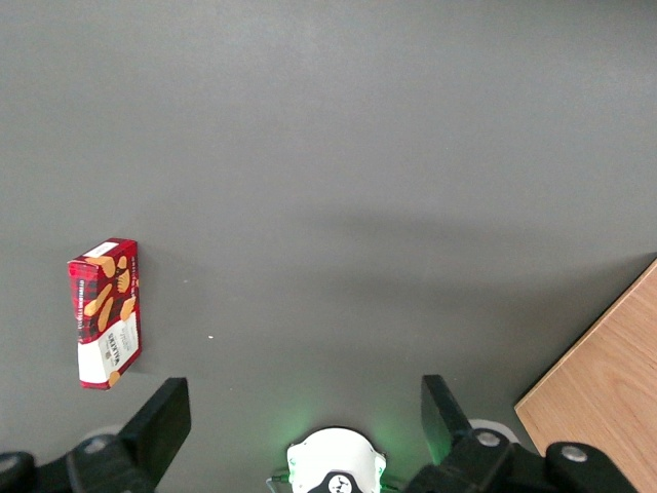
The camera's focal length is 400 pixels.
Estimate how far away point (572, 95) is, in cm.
53.1
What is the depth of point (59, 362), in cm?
71.2
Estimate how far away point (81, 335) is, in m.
0.562
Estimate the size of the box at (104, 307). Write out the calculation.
Real size ≈ 22.2 cm
Endpoints: (102, 244), (108, 388)
Apparent size = sqrt((108 - 102)^2 + (388 - 244)^2) = 144 px
